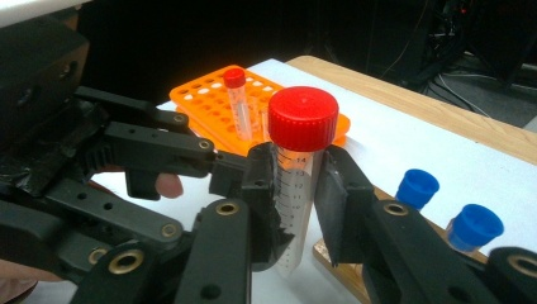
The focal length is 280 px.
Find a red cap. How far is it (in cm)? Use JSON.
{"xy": [303, 107], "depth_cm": 7.0}
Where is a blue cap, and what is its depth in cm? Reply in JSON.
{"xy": [418, 186], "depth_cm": 13.4}
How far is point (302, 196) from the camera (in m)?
0.087
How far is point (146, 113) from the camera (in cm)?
14.0
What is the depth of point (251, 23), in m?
1.335
